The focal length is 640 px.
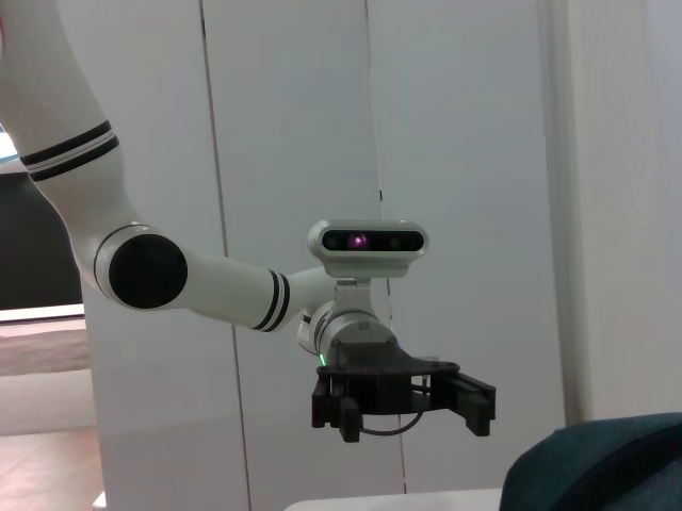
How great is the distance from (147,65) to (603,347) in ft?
3.66

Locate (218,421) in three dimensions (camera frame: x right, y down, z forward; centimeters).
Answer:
(-29.2, 37.0, 146.6)

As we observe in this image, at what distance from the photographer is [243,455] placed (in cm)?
147.6

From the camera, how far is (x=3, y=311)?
15.111 feet

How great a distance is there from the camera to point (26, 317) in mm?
4614

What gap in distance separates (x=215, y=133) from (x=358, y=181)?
0.34 m

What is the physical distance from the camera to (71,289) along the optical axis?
4636mm

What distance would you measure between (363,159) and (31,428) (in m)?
2.11

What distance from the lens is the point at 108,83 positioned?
1416 millimetres

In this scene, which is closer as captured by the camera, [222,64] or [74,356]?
[222,64]

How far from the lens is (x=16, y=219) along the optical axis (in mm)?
4575

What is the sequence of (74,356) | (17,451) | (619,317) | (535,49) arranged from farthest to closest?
1. (74,356)
2. (17,451)
3. (535,49)
4. (619,317)

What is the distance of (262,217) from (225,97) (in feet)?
0.93

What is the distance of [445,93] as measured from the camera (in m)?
1.42

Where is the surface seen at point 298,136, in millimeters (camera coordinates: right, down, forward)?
(-114, -279, 1485)

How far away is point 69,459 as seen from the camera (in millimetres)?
2448

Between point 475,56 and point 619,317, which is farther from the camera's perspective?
point 475,56
